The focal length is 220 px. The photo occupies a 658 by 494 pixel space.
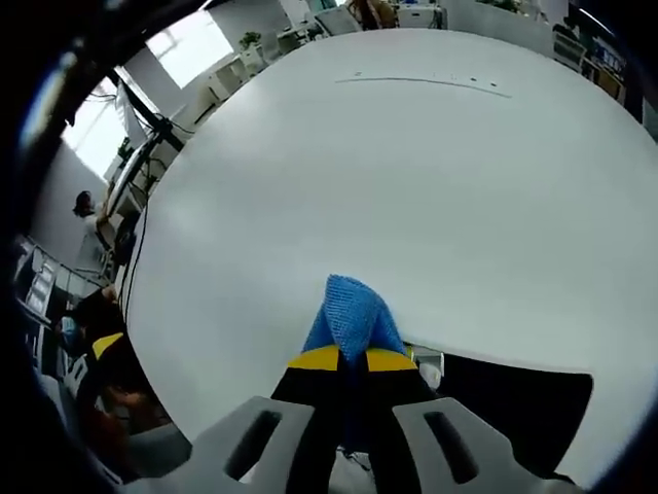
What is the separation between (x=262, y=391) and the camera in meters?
0.143

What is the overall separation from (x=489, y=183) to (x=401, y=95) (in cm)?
19.7

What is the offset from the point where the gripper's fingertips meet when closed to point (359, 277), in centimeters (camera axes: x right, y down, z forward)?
(0.3, -3.6, 3.3)

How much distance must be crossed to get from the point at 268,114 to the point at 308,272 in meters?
0.339

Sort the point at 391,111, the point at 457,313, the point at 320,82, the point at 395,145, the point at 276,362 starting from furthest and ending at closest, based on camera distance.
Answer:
1. the point at 320,82
2. the point at 391,111
3. the point at 395,145
4. the point at 276,362
5. the point at 457,313

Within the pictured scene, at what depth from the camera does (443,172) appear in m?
0.176

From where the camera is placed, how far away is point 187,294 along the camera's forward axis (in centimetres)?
21.1

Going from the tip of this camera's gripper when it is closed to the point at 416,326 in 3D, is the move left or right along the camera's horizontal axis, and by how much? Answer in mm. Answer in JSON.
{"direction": "right", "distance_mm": 40}

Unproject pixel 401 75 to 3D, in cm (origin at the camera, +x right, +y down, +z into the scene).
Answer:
(10.9, -31.3, 28.0)

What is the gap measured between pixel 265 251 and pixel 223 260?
0.058 metres

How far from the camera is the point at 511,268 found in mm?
126

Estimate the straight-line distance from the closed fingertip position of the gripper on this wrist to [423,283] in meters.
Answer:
0.060

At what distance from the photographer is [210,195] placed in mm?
276

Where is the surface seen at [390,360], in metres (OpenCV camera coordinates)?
(0.022, 0.049, 0.086)

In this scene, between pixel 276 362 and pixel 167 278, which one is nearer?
pixel 276 362

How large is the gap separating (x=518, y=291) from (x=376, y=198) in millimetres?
143

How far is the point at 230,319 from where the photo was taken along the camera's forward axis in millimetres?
179

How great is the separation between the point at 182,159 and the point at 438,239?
61.4 cm

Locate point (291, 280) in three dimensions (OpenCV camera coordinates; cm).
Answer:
(-4.1, 2.5, 17.7)

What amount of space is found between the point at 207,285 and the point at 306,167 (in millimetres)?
174

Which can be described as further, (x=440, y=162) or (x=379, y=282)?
(x=440, y=162)

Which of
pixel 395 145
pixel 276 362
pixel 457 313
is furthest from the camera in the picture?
pixel 395 145

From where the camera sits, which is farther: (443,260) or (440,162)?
(440,162)

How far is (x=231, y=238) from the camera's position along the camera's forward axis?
22.0 centimetres

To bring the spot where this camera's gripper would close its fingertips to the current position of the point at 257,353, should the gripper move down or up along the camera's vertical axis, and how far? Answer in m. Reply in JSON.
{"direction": "down", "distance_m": 0.031}

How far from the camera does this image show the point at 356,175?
20.2 centimetres

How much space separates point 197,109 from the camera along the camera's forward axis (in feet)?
10.070
